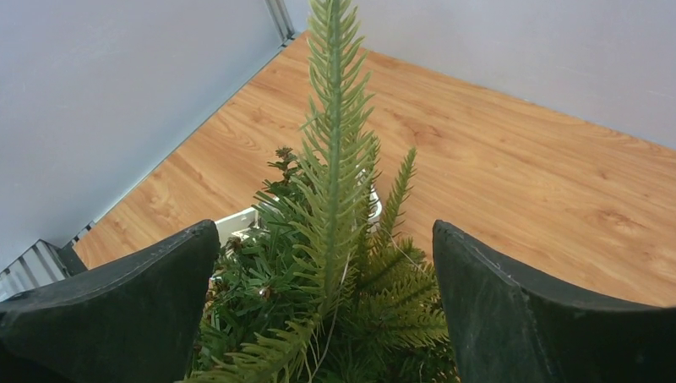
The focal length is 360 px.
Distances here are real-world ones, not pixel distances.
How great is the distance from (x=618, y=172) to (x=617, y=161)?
2.0 centimetres

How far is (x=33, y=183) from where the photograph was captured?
0.670 metres

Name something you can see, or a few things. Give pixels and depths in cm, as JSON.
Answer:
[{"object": "treetop", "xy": [334, 112], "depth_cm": 10.7}]

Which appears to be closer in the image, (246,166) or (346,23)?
(346,23)

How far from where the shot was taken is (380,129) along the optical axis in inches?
26.58

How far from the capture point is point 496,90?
25.99 inches

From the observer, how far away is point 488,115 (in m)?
0.637

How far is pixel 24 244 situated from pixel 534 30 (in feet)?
3.247

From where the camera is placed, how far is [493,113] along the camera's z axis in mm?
637

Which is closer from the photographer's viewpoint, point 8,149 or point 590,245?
point 590,245

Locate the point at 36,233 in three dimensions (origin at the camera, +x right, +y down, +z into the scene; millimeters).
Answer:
(-601, 84, 714)

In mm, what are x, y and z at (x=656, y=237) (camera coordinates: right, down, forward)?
(418, 60, 474)

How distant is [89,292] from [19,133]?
0.749 meters

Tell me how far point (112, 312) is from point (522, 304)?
88 millimetres

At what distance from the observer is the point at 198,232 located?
0.420 feet

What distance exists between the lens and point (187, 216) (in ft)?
2.206

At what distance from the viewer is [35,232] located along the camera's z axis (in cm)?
71.1

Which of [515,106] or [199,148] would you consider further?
[199,148]
